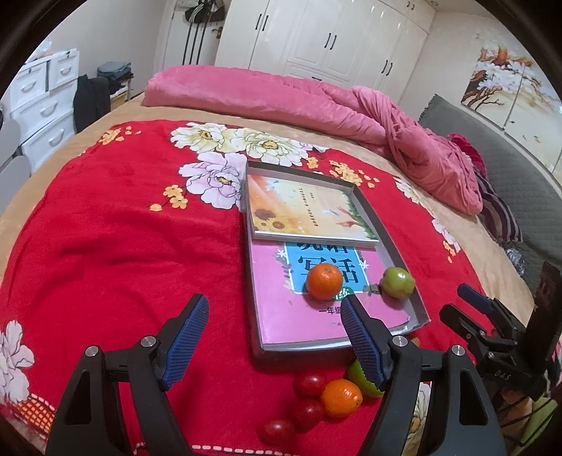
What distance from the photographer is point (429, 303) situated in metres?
0.28

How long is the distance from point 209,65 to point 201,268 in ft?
10.44

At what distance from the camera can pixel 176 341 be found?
74mm

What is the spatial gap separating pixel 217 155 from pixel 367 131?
62.1 centimetres

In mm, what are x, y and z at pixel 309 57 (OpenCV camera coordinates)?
(381, -2100, 1810)

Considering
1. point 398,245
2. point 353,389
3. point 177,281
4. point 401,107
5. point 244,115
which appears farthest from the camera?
point 401,107

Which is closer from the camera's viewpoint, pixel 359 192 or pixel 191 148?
pixel 191 148

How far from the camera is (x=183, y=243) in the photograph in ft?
0.77

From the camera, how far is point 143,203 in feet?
0.79

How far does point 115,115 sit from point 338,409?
2.727 ft

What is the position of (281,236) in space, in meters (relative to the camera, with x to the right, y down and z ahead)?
(0.005, -0.004, 0.270)

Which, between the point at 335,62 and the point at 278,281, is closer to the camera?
the point at 278,281

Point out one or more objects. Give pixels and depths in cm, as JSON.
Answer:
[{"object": "rolled pink quilt", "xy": [267, 98], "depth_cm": 60.2}, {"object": "grey tray", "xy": [393, 250], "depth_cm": 30.4}, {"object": "green apple", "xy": [398, 282], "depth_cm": 24.6}]

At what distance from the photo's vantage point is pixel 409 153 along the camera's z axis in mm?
612

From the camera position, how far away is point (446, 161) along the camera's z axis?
0.55 m

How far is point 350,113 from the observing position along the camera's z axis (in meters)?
0.69

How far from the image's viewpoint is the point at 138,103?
1.771 feet

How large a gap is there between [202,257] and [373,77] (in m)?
2.99
